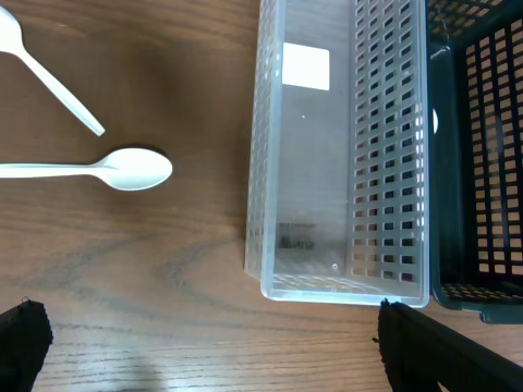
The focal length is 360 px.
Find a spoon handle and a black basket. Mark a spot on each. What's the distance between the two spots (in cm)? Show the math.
Spoon handle: pixel (60, 92), depth ~ 31.1 cm
Black basket: pixel (491, 142), depth ~ 34.9 cm
Offset in the image plane ~ 41.5 cm
Depth offset = 34.9 - 31.1 = 3.8 cm
Total distance = sqrt(offset in the image plane**2 + depth offset**2) = sqrt(41.5**2 + 3.8**2) = 41.7 cm
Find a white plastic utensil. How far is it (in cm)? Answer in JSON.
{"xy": [133, 169], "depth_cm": 30.9}
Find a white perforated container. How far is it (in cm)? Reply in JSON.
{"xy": [336, 235], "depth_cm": 34.5}
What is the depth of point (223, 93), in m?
0.343
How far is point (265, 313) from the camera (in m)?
0.322
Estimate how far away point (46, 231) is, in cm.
29.6
